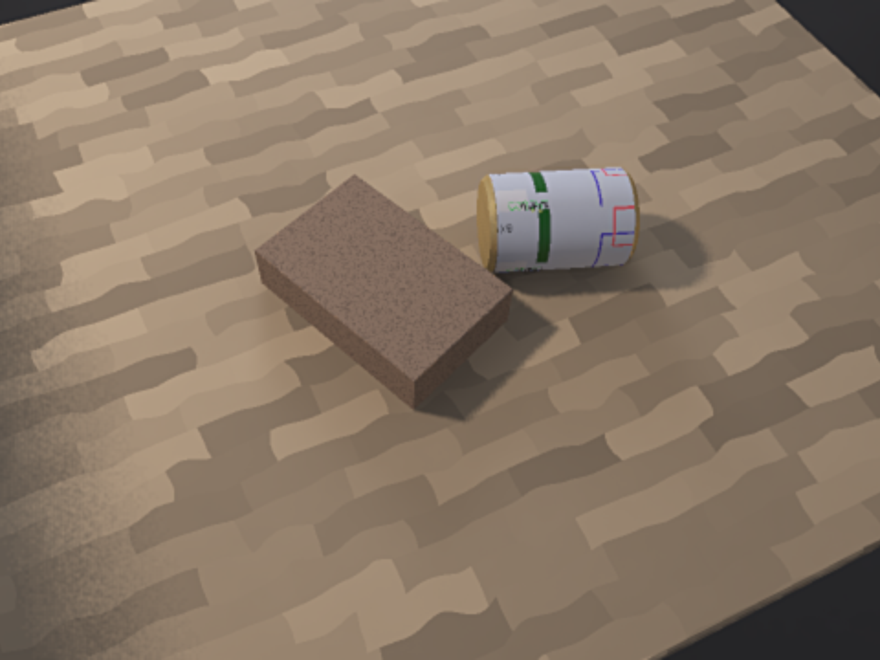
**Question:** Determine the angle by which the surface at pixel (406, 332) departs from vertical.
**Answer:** around 90 deg

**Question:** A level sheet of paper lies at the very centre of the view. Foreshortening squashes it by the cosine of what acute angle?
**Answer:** around 33 deg

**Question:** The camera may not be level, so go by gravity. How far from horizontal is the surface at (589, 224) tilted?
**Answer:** around 46 deg

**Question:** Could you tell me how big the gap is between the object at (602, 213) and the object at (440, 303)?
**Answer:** around 0.5 inches

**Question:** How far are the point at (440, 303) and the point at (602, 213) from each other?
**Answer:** around 5.3 inches

